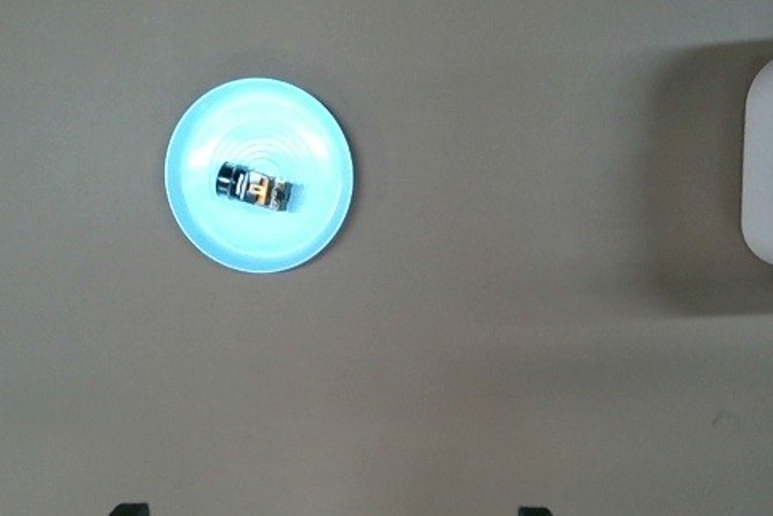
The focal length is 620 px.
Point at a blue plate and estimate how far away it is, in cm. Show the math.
Pixel: (263, 124)
Endpoints: (259, 79), (259, 271)
Span in the image = 271 - 79 = 192 px
Physical span ≈ 18.3 cm
Distance = focal length · physical span / span in the image = 620 · 18.3 / 192 = 59.1 cm
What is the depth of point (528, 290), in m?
0.618
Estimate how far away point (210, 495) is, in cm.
67.9
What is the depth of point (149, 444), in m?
0.673
